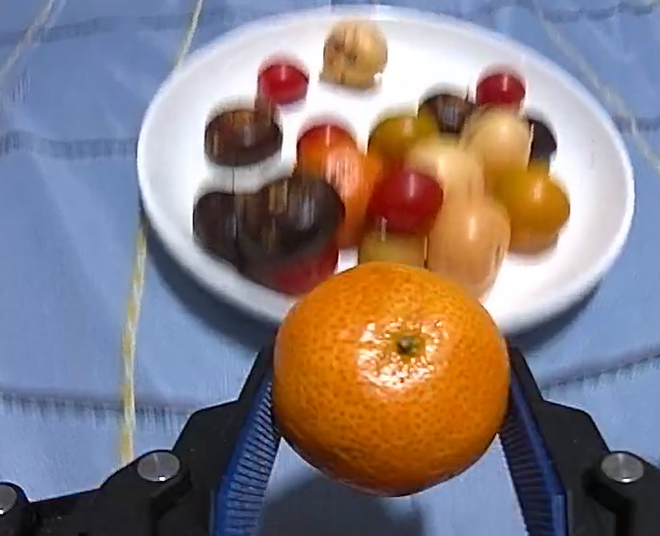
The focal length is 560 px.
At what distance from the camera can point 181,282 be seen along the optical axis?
0.824 ft

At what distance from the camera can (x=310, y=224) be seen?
20.5 centimetres

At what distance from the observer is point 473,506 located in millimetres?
190

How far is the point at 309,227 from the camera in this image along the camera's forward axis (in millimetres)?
204

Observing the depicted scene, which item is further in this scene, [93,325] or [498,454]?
[93,325]

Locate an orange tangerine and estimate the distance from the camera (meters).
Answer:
(390, 376), 0.090 meters

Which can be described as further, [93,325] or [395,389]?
[93,325]

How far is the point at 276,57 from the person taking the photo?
13.14 inches

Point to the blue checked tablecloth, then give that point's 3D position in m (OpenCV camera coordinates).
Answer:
(35, 134), at (-0.193, -0.082, 0.318)

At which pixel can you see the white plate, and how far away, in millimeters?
(587, 134), 290 millimeters

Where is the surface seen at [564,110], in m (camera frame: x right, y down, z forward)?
(0.141, -0.095, 0.305)

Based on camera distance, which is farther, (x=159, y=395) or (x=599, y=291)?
(x=599, y=291)

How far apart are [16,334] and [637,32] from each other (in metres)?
0.527

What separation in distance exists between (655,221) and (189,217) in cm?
25.2

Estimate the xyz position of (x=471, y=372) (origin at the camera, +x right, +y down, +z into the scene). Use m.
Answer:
(0.024, 0.018, 0.093)

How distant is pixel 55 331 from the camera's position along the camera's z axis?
9.13 inches

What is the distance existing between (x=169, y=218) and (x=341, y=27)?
6.72 inches

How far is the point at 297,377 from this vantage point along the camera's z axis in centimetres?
9.6

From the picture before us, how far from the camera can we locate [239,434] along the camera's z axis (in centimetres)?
9.2

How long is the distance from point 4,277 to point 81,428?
0.097 metres
